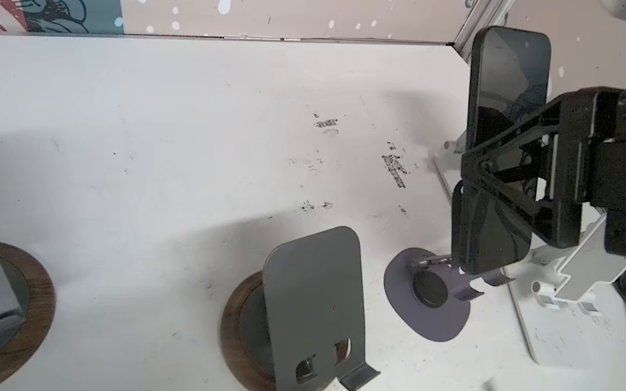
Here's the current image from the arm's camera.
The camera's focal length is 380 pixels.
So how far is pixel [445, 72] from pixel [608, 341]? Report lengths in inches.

16.2 in.

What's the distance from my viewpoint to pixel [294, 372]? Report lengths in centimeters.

22.3 cm.

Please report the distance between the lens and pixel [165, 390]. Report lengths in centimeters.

23.7 cm.

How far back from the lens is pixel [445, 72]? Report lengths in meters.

0.604 m.

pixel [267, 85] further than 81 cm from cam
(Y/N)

N.

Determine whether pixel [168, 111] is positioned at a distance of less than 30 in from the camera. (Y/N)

Y.

